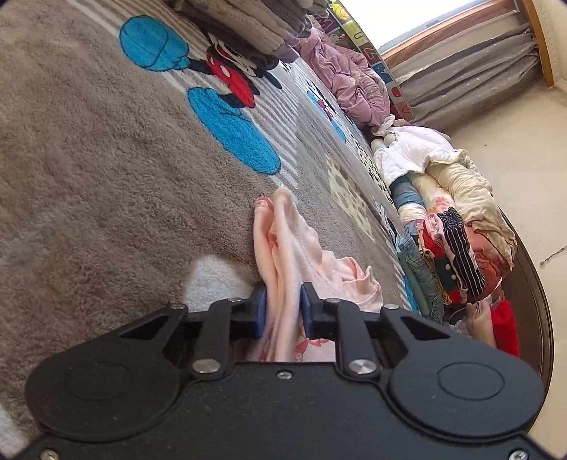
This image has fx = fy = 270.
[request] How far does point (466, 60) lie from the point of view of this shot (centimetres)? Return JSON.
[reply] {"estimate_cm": 123.7}
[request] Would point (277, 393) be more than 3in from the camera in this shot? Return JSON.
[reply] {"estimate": false}
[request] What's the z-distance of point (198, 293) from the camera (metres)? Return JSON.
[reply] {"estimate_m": 0.115}
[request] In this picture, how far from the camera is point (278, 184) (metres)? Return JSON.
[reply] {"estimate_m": 0.229}
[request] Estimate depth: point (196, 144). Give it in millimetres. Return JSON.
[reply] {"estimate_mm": 163}
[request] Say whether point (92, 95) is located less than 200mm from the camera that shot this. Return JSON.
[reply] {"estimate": true}
